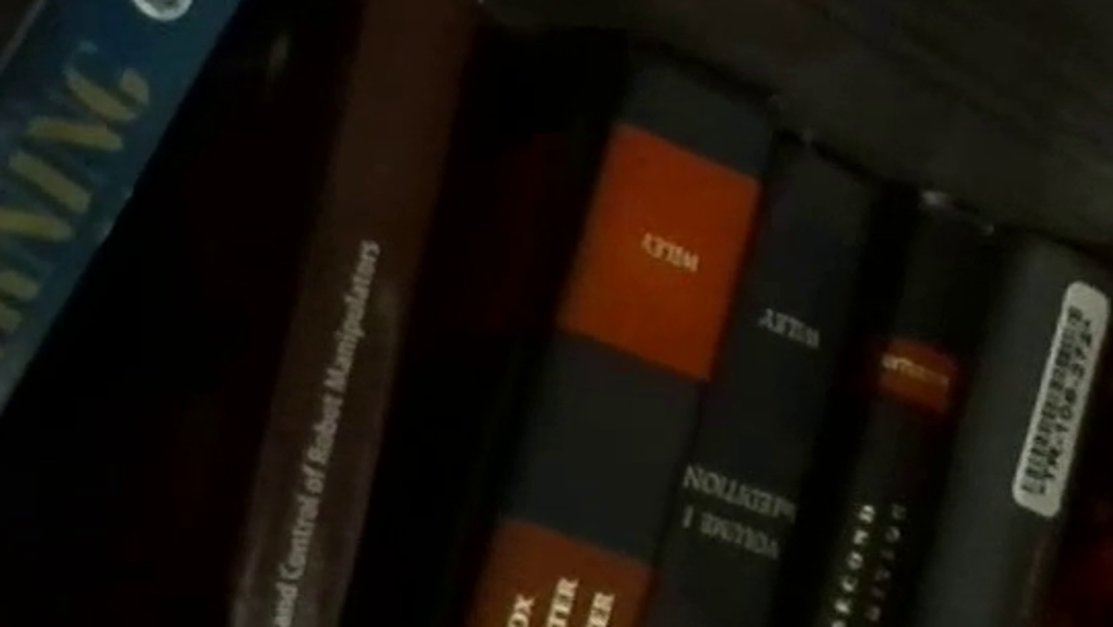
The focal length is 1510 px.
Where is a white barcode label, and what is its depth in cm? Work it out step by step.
Pixel: (1040, 482)
Opposite edges: (1032, 510), (1091, 287)
Span in pixels = √((1091 - 1032)² + (510 - 287)²) = 231 px
True span ≈ 4.4 cm
Distance = focal length · true span / span in pixels = 1510 · 4.4 / 231 = 28.8 cm
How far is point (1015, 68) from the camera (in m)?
0.230
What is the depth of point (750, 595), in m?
0.267
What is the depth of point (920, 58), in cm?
23.5
